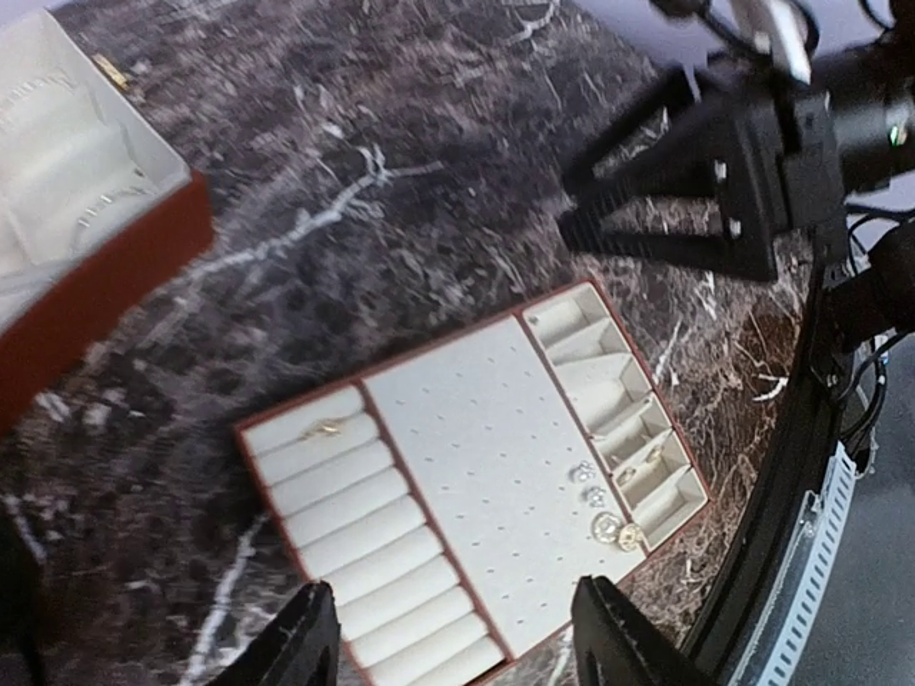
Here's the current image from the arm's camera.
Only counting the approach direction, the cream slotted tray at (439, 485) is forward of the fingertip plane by 11 cm.
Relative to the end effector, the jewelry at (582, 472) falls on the right.
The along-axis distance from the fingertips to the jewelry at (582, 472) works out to 12 cm.
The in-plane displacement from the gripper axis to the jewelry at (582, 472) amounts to 6 cm right and 6 cm down.
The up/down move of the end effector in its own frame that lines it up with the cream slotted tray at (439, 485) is 6 cm down.
